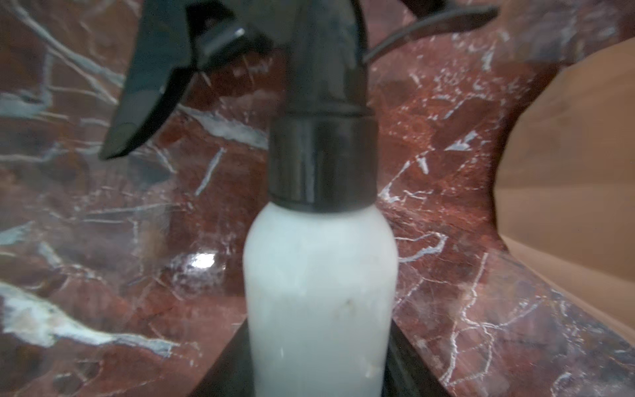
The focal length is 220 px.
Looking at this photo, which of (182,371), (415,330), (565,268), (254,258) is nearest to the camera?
(254,258)

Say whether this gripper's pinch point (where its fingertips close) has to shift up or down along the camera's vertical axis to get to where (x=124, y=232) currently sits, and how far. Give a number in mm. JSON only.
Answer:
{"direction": "up", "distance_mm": 37}

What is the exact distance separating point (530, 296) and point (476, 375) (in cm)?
6.5

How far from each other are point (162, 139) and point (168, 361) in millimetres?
102

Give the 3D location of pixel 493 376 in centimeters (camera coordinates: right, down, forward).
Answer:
(12.9, 12.3, 16.2)

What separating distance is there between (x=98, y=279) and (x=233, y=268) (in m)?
0.055

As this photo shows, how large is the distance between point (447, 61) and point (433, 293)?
114 mm

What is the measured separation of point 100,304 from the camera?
0.097 meters

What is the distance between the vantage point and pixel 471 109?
10.5 cm

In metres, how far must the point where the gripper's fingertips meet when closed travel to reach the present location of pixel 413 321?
0.072

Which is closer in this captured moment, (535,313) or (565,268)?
(565,268)

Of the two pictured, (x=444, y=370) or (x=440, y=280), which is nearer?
(x=440, y=280)

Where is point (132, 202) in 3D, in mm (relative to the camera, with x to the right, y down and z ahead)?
(-74, 2, 89)

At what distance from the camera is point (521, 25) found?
9.9cm

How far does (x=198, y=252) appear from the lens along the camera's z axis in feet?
0.326

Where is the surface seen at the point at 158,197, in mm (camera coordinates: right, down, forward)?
(-65, 0, 91)

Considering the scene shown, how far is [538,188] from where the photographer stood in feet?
0.295

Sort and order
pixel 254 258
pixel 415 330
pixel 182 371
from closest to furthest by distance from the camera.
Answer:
1. pixel 254 258
2. pixel 182 371
3. pixel 415 330

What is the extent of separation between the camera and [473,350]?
0.494 feet

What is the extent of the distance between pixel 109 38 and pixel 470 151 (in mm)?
155

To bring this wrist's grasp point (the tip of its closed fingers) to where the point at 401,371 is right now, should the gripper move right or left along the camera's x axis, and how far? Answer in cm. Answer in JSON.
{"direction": "right", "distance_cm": 2.5}

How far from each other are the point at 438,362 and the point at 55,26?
0.239m

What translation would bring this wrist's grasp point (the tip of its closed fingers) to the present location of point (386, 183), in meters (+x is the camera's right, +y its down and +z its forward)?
(0.034, -0.057, 0.012)

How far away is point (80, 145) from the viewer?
0.081 metres

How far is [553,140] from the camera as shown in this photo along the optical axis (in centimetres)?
8.6

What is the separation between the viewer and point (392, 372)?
0.072 meters
